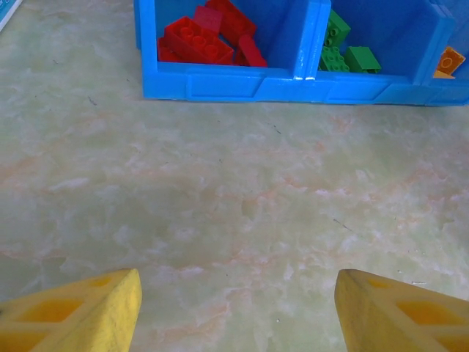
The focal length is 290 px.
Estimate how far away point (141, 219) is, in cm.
23.9
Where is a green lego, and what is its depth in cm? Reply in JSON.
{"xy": [360, 59], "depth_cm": 36.0}
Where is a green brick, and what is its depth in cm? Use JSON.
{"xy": [331, 61], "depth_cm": 36.0}
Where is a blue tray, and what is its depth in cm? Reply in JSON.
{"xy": [407, 33], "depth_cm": 32.8}
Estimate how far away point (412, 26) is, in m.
0.321
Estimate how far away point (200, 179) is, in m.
0.269
